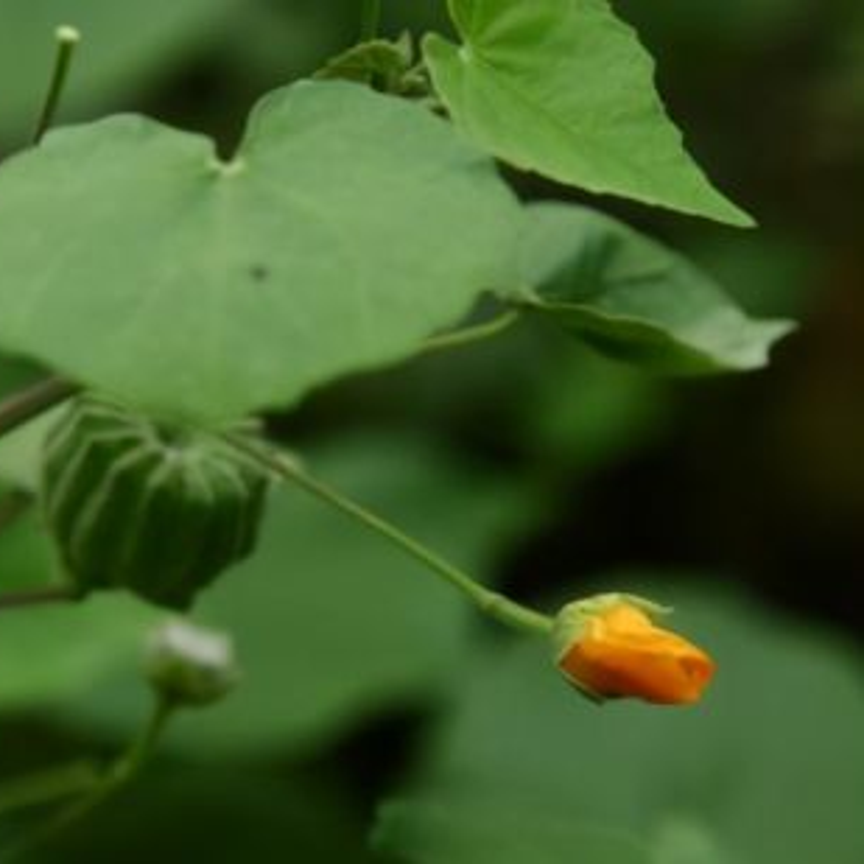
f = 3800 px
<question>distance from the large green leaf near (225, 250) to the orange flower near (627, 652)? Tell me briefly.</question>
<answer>Somewhere around 2.1 inches.</answer>
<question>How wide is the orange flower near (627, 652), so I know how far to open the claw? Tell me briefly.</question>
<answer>Approximately 0.3 inches.</answer>
